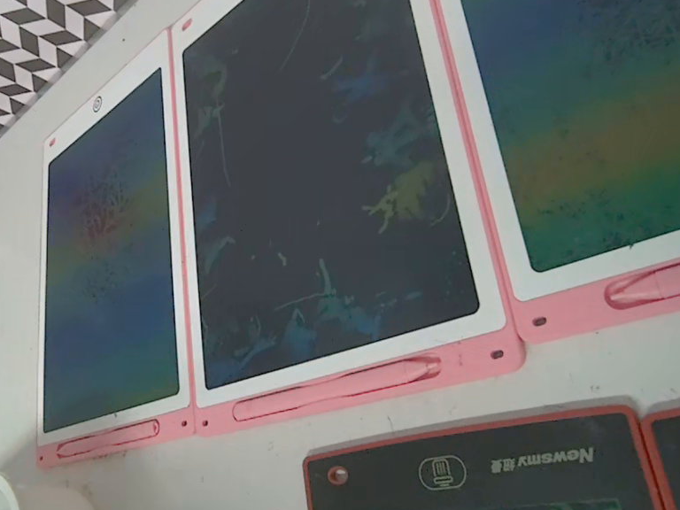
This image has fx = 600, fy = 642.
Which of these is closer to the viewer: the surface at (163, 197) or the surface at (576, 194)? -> That would be the surface at (576, 194).
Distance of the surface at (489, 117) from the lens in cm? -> 27.6 cm or so.
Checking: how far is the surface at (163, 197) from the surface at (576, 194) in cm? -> Roughly 24.3 cm.
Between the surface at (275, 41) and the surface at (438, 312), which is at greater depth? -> The surface at (275, 41) is the more distant one.
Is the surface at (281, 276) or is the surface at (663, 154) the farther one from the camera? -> The surface at (281, 276) is deeper.
